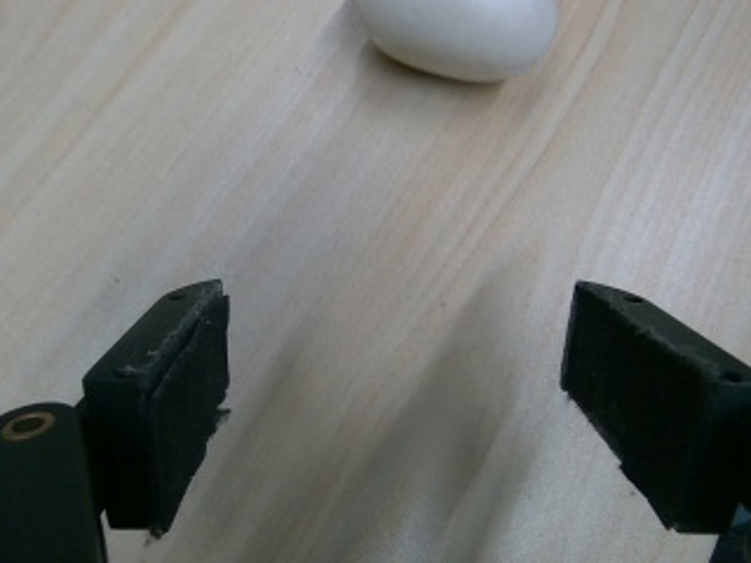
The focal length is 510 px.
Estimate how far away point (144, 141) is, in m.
0.141
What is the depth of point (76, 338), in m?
0.129
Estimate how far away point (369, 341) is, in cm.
13.1
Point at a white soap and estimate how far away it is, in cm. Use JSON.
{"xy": [468, 41], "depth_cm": 12.2}
